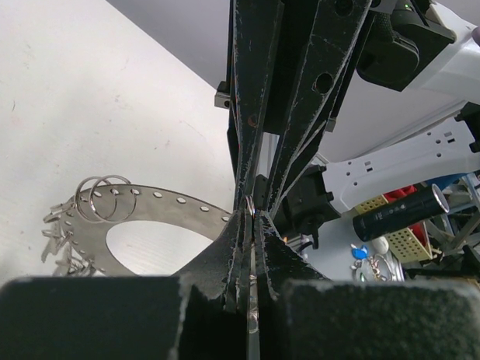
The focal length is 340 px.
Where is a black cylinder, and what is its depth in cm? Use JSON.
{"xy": [422, 204], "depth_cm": 73.5}
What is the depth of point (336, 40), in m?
0.15
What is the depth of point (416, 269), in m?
3.17
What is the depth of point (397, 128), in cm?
81.1
